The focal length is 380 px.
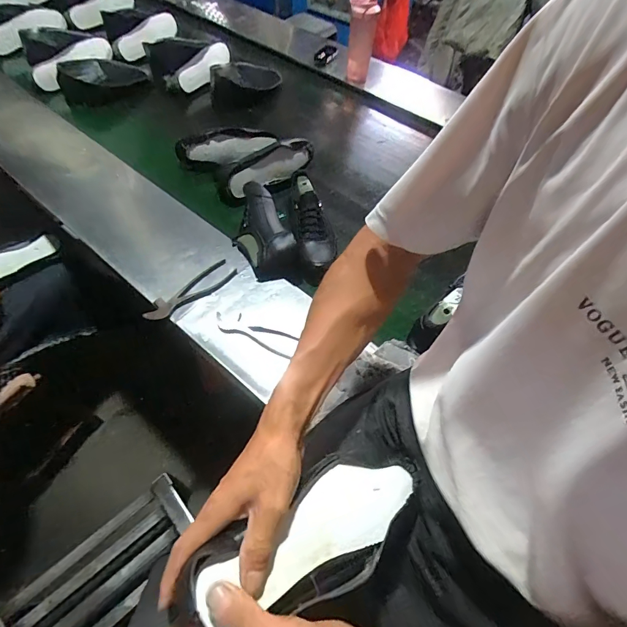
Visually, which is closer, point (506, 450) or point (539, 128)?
point (539, 128)

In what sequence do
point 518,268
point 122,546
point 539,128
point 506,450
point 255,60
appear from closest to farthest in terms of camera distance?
point 539,128 → point 518,268 → point 506,450 → point 122,546 → point 255,60

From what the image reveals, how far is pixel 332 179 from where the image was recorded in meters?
1.072

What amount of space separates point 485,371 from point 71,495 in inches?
52.82

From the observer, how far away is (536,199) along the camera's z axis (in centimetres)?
25.8

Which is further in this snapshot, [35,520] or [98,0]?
[98,0]

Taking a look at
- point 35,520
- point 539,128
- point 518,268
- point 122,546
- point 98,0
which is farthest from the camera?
point 98,0

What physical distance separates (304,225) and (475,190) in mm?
569

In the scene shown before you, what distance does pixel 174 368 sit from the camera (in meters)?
1.346

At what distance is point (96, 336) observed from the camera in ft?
3.615

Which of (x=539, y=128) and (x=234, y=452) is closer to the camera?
(x=539, y=128)

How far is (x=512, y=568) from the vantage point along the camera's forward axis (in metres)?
0.342

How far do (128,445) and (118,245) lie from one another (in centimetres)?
78.4

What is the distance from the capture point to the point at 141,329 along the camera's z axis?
1195 mm

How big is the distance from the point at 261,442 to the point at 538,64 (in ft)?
1.162

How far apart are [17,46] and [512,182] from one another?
1790 millimetres

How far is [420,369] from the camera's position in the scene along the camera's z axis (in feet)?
1.508

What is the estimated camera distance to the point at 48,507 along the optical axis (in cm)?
112.8

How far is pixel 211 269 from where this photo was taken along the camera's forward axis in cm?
80.4

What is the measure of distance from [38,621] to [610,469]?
3.770ft

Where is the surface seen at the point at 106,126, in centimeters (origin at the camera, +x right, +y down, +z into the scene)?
(-75.9, -68.7, 139.5)

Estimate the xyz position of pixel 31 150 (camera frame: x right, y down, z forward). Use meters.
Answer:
(-0.846, -0.489, 1.139)

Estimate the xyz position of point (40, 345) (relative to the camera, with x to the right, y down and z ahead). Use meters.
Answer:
(-0.703, 0.083, 0.977)
